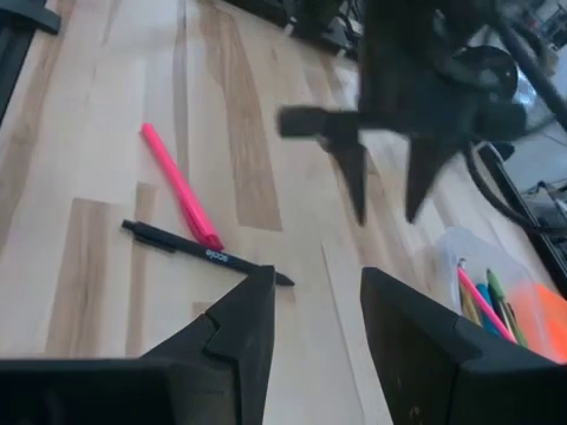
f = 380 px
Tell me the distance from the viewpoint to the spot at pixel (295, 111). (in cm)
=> 27.6 centimeters.
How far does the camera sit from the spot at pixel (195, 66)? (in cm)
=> 44.4 centimeters.
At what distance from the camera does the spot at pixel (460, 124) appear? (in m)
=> 0.251 meters.
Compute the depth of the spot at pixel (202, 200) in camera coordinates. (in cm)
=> 33.7 centimeters.
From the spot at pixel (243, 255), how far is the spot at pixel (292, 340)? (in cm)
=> 8.0 centimeters.
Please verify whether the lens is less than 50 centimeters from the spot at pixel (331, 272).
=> Yes.
